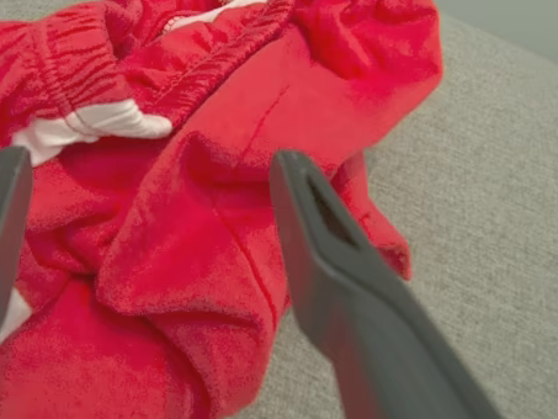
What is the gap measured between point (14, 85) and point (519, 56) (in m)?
0.287

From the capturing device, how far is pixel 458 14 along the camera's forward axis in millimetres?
647

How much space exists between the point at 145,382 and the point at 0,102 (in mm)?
78

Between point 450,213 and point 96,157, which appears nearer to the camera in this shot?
point 96,157

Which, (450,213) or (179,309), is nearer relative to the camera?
(179,309)

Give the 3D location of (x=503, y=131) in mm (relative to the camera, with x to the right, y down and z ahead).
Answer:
(97, -36, 295)

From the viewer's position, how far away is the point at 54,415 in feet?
0.456

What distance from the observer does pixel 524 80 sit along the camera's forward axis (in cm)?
32.8

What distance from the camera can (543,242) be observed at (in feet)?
0.850

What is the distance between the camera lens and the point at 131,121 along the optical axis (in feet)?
0.453

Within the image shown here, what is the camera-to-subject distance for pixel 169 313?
0.154 meters

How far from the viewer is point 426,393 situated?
2.83 inches

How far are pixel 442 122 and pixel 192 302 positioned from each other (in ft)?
0.584

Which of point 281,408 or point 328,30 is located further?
point 328,30

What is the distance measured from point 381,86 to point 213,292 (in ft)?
0.312

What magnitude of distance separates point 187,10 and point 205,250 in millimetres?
127

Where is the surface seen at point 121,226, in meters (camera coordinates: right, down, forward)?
(-0.039, 0.005, 0.148)

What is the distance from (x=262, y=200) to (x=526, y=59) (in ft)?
0.785

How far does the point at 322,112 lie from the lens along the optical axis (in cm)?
15.9

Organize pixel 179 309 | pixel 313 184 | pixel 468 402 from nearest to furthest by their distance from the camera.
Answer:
1. pixel 468 402
2. pixel 313 184
3. pixel 179 309

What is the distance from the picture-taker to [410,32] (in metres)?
0.223

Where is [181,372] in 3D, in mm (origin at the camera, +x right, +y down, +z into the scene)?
(-25, 41, 155)

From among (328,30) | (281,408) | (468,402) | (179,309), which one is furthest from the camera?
(328,30)
